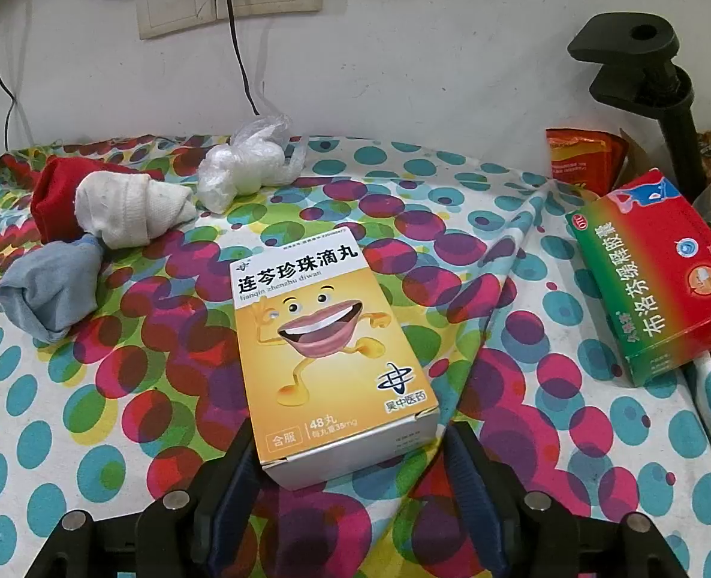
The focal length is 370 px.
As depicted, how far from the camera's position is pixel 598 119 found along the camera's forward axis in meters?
0.231

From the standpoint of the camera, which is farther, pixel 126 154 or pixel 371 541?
pixel 126 154

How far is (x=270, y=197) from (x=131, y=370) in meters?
0.139

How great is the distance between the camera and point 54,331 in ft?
0.451

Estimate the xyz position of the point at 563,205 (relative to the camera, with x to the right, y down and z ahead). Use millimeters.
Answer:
(156, -67, 244)

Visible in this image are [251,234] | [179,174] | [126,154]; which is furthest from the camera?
[126,154]

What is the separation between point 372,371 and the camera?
0.102 meters

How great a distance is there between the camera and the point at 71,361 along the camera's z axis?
0.456 feet

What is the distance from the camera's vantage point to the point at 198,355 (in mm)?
145

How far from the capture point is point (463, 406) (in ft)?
0.426

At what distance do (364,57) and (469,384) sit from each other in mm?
248

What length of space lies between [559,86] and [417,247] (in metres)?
0.190

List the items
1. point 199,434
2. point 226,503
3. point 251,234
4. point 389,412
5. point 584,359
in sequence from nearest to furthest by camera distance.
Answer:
point 226,503 → point 389,412 → point 199,434 → point 584,359 → point 251,234

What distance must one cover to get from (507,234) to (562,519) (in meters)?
0.148

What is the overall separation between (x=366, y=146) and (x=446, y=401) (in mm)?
225

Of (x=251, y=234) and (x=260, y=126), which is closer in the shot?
(x=251, y=234)

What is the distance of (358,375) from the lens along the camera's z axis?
0.102 metres

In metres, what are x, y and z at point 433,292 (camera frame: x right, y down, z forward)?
(0.036, 0.001, 0.170)

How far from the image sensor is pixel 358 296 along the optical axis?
122mm

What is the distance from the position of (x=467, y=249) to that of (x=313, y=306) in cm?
10.9

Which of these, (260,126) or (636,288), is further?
(260,126)

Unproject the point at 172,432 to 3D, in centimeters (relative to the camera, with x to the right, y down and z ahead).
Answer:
(-6.9, 5.2, 11.9)

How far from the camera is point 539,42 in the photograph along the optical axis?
20.6cm
